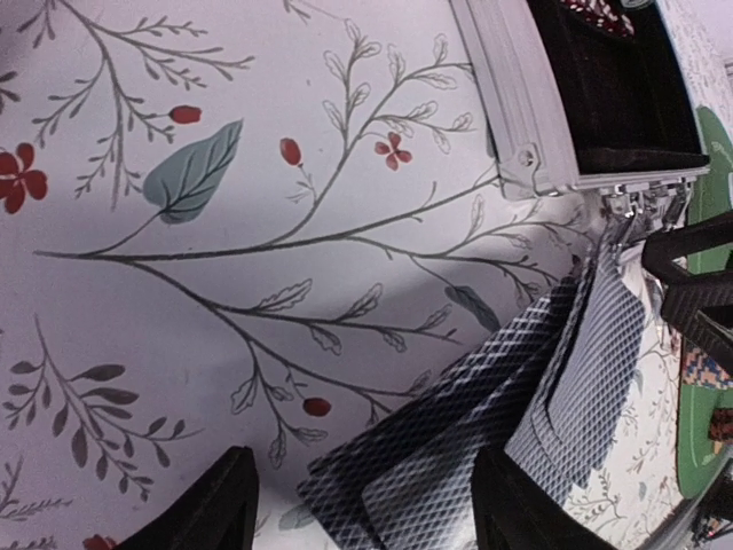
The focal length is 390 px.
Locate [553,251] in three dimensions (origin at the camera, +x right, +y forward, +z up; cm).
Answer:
(8.0, 15.1, 0.8)

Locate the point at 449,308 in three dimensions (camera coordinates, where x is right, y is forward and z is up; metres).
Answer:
(0.028, 0.126, -0.013)

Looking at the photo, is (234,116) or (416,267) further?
(416,267)

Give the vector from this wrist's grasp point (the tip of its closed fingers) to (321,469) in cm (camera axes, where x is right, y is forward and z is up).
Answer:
(-1.3, 1.0, -0.6)

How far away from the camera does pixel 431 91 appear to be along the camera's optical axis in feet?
0.410

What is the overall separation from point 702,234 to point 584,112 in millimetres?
80

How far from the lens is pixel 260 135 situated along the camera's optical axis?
0.100 metres

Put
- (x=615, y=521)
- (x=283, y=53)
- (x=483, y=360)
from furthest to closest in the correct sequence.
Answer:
(x=615, y=521) > (x=483, y=360) > (x=283, y=53)

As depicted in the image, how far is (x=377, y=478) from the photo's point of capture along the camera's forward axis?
104mm

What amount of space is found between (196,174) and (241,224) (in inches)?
0.69

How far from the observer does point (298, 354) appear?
0.339 ft

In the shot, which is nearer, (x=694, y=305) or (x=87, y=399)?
(x=87, y=399)

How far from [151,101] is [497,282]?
0.411ft

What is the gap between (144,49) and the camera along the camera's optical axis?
85 millimetres

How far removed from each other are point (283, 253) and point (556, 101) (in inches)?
3.81

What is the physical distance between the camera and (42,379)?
73mm

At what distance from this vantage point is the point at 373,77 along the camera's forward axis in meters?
0.115

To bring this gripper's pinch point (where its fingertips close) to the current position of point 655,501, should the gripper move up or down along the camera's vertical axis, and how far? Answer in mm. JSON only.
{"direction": "down", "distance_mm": 146}

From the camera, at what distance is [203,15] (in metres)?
0.091

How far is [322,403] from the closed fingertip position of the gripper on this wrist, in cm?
2.2

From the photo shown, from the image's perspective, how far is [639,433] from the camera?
0.648ft

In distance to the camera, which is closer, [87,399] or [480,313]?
[87,399]

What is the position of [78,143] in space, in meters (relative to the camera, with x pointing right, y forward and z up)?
(-0.073, 0.078, 0.032)

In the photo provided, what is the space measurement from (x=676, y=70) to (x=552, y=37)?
15.2 centimetres

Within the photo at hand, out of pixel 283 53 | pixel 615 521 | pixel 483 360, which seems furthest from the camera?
pixel 615 521

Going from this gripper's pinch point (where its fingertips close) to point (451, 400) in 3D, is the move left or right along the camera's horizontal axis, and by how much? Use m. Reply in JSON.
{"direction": "right", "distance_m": 0.028}

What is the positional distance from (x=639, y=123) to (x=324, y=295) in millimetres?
219
